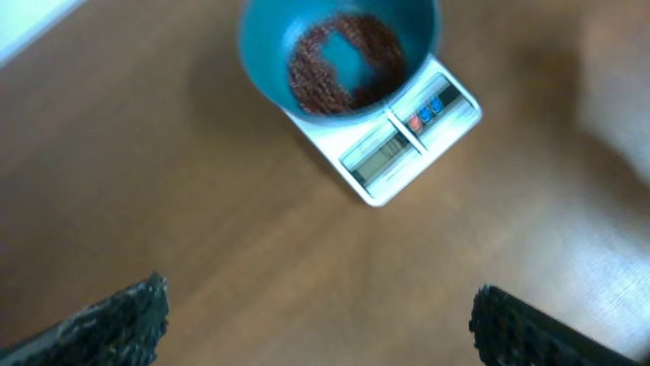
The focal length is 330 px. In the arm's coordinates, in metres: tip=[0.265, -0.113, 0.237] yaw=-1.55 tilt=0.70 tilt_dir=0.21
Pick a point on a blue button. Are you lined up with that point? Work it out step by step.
Blue button: at (437, 103)
Where the gripper would land, going straight down: (361, 273)
Gap right in the image ≈ 0.081 m
Gap up in the image ≈ 0.169 m
Image right, in the arm's axes = (cos(yaw), sin(yaw)) = (cos(-1.55), sin(-1.55)) = (0.021, -1.000)
Image up, in the arm's axes = (-sin(yaw), cos(yaw)) = (1.000, 0.021)
Move = gap right * image right + gap up * image up = 0.081 * (0.021, -1.000) + 0.169 * (1.000, 0.021) = (0.171, -0.077) m
Target = tip + move = (0.265, -0.113) + (0.171, -0.077) = (0.436, -0.190) m
Distance to move = sqrt(0.171^2 + (-0.077)^2) = 0.188 m
Lined up (within 0.02 m)? 0.188 >= 0.02, so no
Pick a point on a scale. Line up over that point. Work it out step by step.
Scale: at (380, 150)
Where the gripper would land, going straight down: (361, 273)
Gap right in the image ≈ 0.022 m
Gap up in the image ≈ 0.121 m
Image right, in the arm's axes = (cos(yaw), sin(yaw)) = (cos(-1.55), sin(-1.55)) = (0.021, -1.000)
Image up, in the arm's axes = (-sin(yaw), cos(yaw)) = (1.000, 0.021)
Move = gap right * image right + gap up * image up = 0.022 * (0.021, -1.000) + 0.121 * (1.000, 0.021) = (0.121, -0.019) m
Target = tip + move = (0.265, -0.113) + (0.121, -0.019) = (0.386, -0.132) m
Distance to move = sqrt(0.121^2 + (-0.019)^2) = 0.122 m
Lined up already (within 0.02 m)? 0.122 >= 0.02, so no
